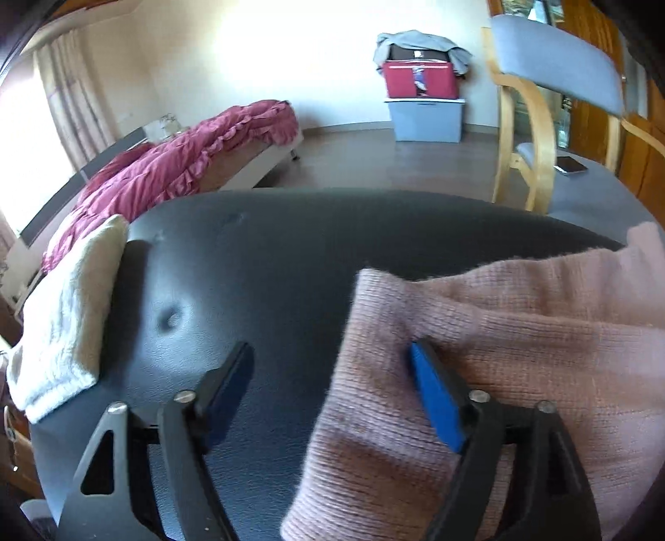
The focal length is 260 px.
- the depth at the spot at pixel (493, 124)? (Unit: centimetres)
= 155.5
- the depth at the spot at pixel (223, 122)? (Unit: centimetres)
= 106.7
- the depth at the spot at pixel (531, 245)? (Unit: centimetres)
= 13.4
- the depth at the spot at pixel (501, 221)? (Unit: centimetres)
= 15.6
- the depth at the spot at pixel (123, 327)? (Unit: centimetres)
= 18.4
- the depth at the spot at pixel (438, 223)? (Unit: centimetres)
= 16.9
